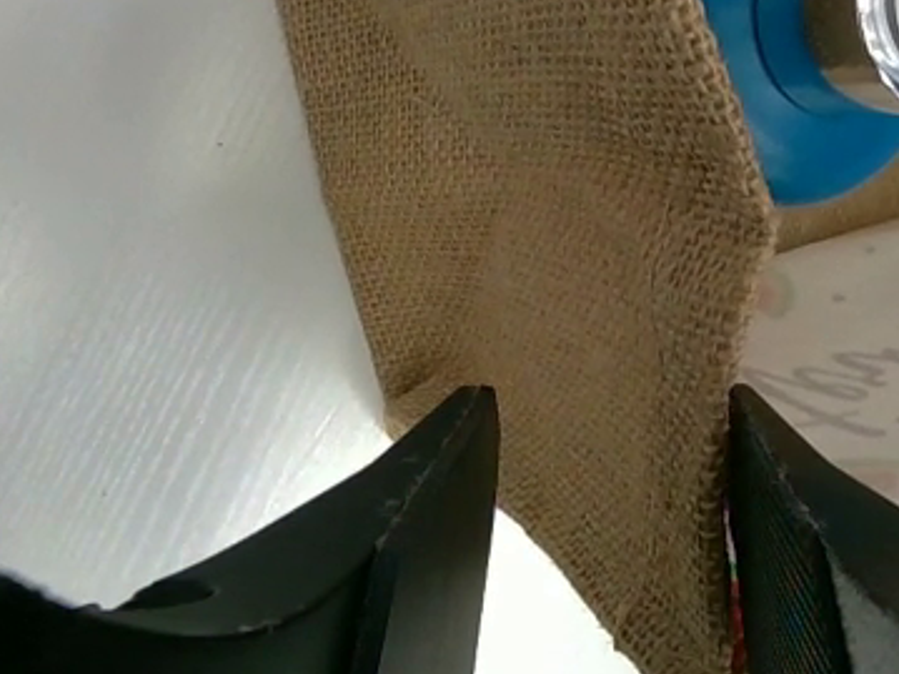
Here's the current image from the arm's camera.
fingertip-to-blue-capped bottle lateral offset = 3.1 centimetres to the right
fingers to the blue-capped bottle forward along the gripper's pointing direction = 1.6 centimetres
